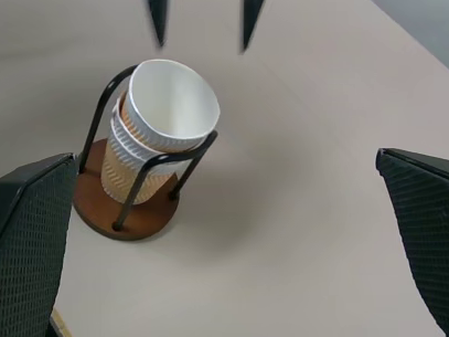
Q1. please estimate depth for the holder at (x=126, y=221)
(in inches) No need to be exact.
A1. 15

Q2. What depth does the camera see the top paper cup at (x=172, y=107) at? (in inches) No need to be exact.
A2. 13

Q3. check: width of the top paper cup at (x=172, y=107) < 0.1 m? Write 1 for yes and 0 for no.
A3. 1

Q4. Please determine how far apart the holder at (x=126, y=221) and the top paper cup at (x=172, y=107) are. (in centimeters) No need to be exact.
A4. 11

